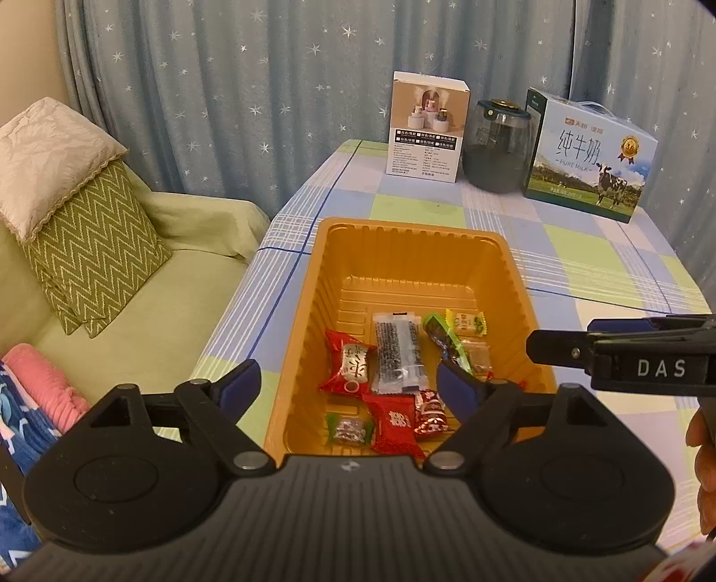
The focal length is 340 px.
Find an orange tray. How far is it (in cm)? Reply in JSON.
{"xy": [366, 267], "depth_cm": 38.4}
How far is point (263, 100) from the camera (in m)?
0.746
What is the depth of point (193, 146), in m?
0.896
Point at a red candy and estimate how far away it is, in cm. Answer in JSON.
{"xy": [349, 354], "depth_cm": 27.4}
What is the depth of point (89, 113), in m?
0.775
